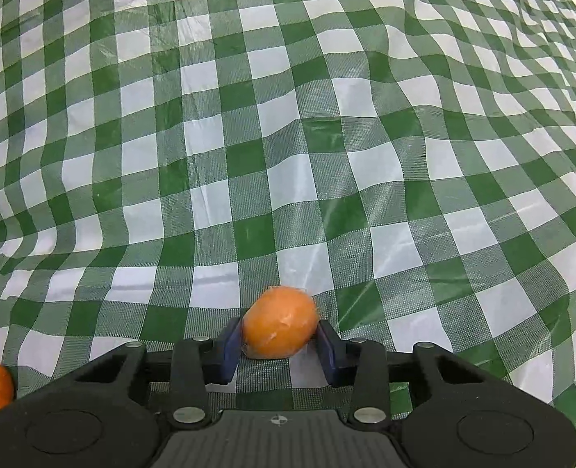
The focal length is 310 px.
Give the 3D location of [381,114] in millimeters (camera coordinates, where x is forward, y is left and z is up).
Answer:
(218, -73, 93)

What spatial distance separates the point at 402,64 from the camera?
0.228 metres

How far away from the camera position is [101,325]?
0.165m

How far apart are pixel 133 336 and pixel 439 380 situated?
0.166 m

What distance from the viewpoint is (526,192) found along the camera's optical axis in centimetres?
17.1

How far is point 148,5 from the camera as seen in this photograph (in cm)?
22.2

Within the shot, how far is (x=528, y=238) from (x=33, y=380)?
329mm

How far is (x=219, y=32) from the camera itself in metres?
0.229

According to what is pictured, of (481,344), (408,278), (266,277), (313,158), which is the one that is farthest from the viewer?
(313,158)

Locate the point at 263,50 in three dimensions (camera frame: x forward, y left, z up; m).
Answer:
(0.226, 0.019, 0.156)

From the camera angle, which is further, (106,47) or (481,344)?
(106,47)

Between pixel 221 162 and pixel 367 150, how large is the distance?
105mm

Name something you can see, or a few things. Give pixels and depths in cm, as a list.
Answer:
- green-and-white checked cloth (283, 144): 20.9 cm
- pale orange fruit (280, 323): 12.7 cm

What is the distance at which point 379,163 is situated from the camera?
0.209m

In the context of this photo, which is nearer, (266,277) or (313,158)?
(266,277)

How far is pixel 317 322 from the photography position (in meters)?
0.135

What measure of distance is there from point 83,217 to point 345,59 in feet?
0.831

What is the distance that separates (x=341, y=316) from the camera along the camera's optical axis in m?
0.162
